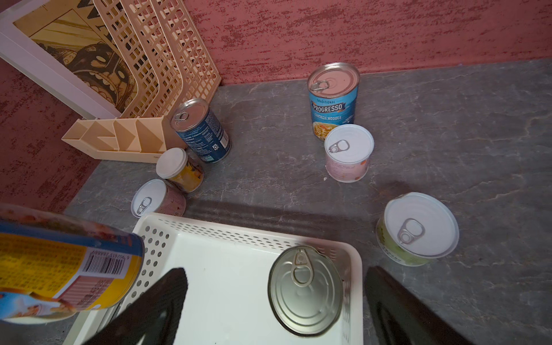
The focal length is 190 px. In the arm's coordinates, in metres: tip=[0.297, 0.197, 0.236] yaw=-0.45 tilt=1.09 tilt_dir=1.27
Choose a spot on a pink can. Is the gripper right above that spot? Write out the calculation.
Pink can: at (349, 140)
Where the gripper would land: (307, 296)
Offset right in the image ≈ 0.083 m
Offset up in the image ≈ 0.207 m
Image right, in the arm's axes = (cos(yaw), sin(yaw)) = (cos(-0.45), sin(-0.45)) = (0.900, -0.435)
Image up, in the arm's axes = (-sin(yaw), cos(yaw)) = (0.435, 0.900)
Move = offset right × image right + offset up × image up = 0.083 × (0.900, -0.435) + 0.207 × (0.435, 0.900) = (0.165, 0.150) m
Goal = tip + move = (0.297, 0.197) + (0.165, 0.150) = (0.462, 0.347) m
Distance to move = √(0.165² + 0.150²) = 0.223 m
Lined up (within 0.02 m)? 0.223 ≥ 0.02, so no
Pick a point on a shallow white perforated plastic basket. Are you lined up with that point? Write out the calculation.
Shallow white perforated plastic basket: at (227, 256)
Where the gripper would land: (307, 296)
Offset right in the image ≈ -0.146 m
Offset up in the image ≈ 0.061 m
Image right, in the arm's axes = (cos(yaw), sin(yaw)) = (cos(-0.45), sin(-0.45)) = (0.900, -0.435)
Image up, in the arm's axes = (-sin(yaw), cos(yaw)) = (0.435, 0.900)
Move = offset right × image right + offset up × image up = -0.146 × (0.900, -0.435) + 0.061 × (0.435, 0.900) = (-0.105, 0.118) m
Goal = tip + move = (0.297, 0.197) + (-0.105, 0.118) = (0.192, 0.315) m
Distance to move = √((-0.105)² + 0.118²) = 0.158 m
Lined up (within 0.02 m)? 0.158 ≥ 0.02, so no
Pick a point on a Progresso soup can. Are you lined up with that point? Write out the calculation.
Progresso soup can: at (332, 83)
Where the gripper would land: (307, 296)
Offset right in the image ≈ 0.070 m
Offset up in the image ≈ 0.287 m
Image right, in the arm's axes = (cos(yaw), sin(yaw)) = (cos(-0.45), sin(-0.45)) = (0.900, -0.435)
Image up, in the arm's axes = (-sin(yaw), cos(yaw)) = (0.435, 0.900)
Move = offset right × image right + offset up × image up = 0.070 × (0.900, -0.435) + 0.287 × (0.435, 0.900) = (0.188, 0.228) m
Goal = tip + move = (0.297, 0.197) + (0.188, 0.228) = (0.485, 0.425) m
Distance to move = √(0.188² + 0.228²) = 0.296 m
Lined up (within 0.02 m)? 0.296 ≥ 0.02, so no
